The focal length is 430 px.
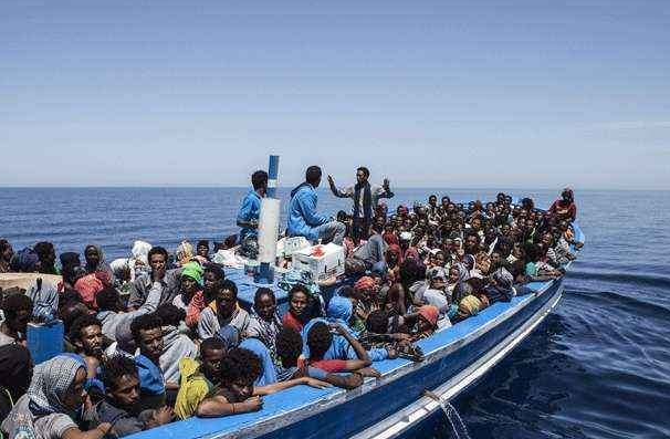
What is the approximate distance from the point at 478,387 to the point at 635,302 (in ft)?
31.5

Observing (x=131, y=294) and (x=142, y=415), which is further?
(x=131, y=294)

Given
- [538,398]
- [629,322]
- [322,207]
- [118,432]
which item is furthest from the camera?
[322,207]

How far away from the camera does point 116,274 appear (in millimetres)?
7428

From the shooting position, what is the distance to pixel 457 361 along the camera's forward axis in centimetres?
640

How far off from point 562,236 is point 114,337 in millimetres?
11630

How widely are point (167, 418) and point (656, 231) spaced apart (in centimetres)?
4477

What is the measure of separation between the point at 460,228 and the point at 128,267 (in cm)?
856

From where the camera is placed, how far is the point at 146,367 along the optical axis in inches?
126

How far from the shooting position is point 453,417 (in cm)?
670

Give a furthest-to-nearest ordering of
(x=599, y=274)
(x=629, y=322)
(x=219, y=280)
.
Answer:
(x=599, y=274) > (x=629, y=322) > (x=219, y=280)

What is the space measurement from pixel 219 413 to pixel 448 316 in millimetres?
4443

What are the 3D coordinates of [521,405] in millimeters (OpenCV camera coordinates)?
(3175, 3192, 7552)

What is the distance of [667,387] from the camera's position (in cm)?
845

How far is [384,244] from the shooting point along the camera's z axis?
22.8ft

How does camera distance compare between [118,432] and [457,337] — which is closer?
[118,432]

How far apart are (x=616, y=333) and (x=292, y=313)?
10530mm

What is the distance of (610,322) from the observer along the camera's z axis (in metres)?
12.5

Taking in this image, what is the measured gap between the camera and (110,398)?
9.45 feet

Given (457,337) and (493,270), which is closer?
(457,337)

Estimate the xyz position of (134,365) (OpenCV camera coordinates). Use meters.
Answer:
(-1.41, 1.02, 2.90)

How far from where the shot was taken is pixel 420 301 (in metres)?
6.03

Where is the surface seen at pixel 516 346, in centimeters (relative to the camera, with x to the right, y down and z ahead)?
(397, 280, 966)
